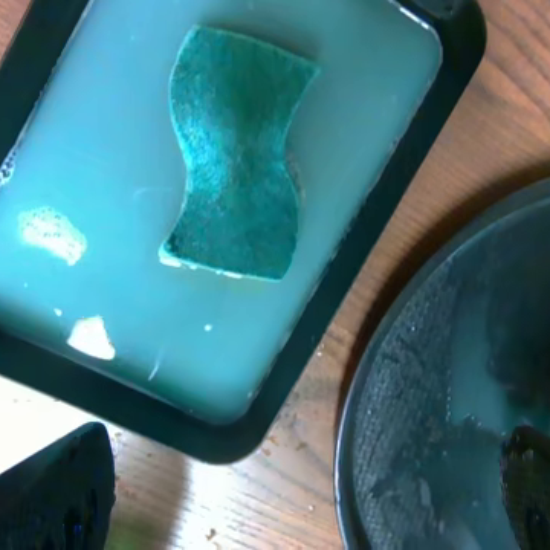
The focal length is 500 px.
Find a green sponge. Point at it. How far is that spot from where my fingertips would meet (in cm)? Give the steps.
Where the fingertips would meet: at (302, 451), depth ≈ 9.5 cm
Green sponge: at (236, 153), depth ≈ 24.6 cm
Forward = object depth − fingertip depth = 24.6 − 9.5 = 15.1 cm
Right of the fingertips ≈ -3.5 cm
Down from the fingertips ≈ -9.4 cm
Total distance = √(forward² + right² + down²) = √(15.1² + (-3.5)² + (-9.4)²) = 18.1 cm
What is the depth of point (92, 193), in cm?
25.7
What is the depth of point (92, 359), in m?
0.27
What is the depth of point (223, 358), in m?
0.28
